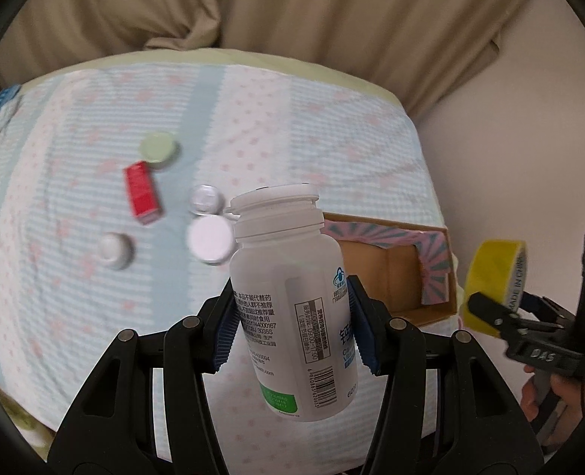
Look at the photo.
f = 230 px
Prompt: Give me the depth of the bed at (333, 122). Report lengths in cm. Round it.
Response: 48 cm from the camera.

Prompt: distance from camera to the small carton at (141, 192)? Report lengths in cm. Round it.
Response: It's roughly 30 cm from the lens.

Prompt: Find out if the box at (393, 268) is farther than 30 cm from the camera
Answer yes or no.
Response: Yes.

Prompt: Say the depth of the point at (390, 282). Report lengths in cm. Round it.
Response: 41 cm or so.

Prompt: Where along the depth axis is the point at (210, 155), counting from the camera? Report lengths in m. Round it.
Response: Depth: 0.38 m.

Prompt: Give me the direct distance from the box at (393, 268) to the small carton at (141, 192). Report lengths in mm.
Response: It comes to 463 mm.

